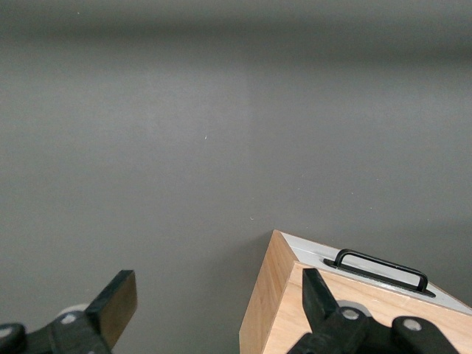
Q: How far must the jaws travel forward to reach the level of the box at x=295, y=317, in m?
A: approx. 0.258 meters
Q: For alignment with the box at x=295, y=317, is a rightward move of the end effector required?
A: yes
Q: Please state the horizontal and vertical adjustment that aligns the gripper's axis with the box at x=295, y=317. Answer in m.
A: right: 0.097 meters; down: 0.172 meters
